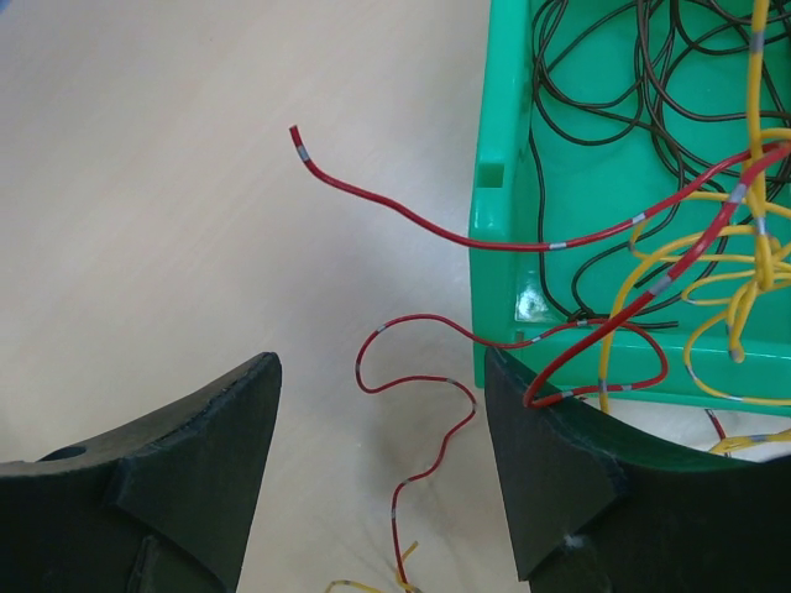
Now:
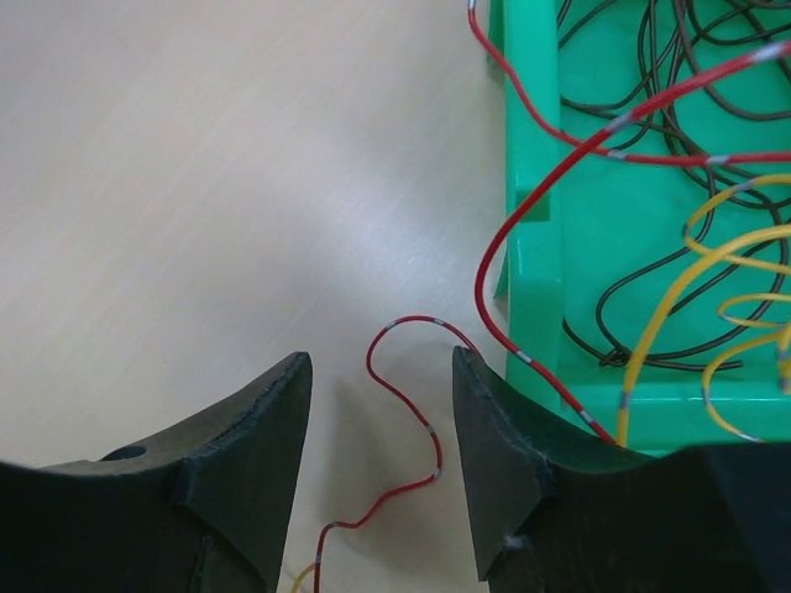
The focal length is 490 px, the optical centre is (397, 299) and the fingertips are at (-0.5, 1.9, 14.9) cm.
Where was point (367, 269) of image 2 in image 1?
[392, 235]
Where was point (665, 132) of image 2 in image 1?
[651, 131]
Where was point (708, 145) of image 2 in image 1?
[686, 143]
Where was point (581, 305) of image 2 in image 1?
[561, 273]
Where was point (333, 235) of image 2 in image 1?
[363, 207]
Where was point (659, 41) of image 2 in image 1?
[651, 50]
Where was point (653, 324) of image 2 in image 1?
[621, 293]
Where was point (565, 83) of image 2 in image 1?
[570, 83]
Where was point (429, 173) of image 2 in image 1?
[451, 155]
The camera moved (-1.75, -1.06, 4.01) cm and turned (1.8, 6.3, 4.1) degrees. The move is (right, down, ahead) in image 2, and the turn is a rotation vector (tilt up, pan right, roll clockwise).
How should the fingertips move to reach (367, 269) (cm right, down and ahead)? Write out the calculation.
Match in image 1: (392, 235)
Lens distortion: small
Without the rotation = (392, 235) rotated by (-1.8, -6.3, -4.1) degrees = (334, 253)
Shift in x = 334 − 367 = -33 px
Pixels from centre = 334 − 397 = -63 px
Depth = (focal length × move right − pixels from centre × move ahead) / shift = (490 × (-1.75) − (-63) × 4.01) / (-33) = (-857.5 − (-252.63)) / (-33) = -604.87 / (-33) = 18.3 cm
Right of the camera = (x − centre x) × depth / focal length = (367 − 397) × 18.3 / 490 = -1.1 cm
Down from the camera = (y − centre y) × depth / focal length = (269 − 299) × 18.3 / 490 = -1.1 cm
From the fingertips = (right, down, depth) − fingertips = (-1.1, -1.1, 18.3) − (-0.5, 1.9, 14.9) = (-0.6, -3.0, 3.4) cm
Between the fingers? no
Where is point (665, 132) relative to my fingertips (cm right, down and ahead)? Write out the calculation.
Match in image 1: (651, 131)
Lens distortion: small
Without the rotation = (651, 131) rotated by (-1.8, -6.3, -4.1) degrees = (573, 141)
Shift in x = 573 − 665 = -92 px
Pixels from centre = 573 − 397 = 176 px
Depth = (focal length × move right − pixels from centre × move ahead) / shift = (490 × (-1.75) − 176 × 4.01) / (-92) = (-857.5 − 705.76) / (-92) = -1563.26 / (-92) = 17.0 cm
Right of the camera = (x − centre x) × depth / focal length = (665 − 397) × 17.0 / 490 = 9.3 cm
Down from the camera = (y − centre y) × depth / focal length = (132 − 299) × 17.0 / 490 = -5.8 cm
From the fingertips = (right, down, depth) − fingertips = (9.3, -5.8, 17.0) − (-0.5, 1.9, 14.9) = (9.8, -7.7, 2.1) cm
Between the fingers? no
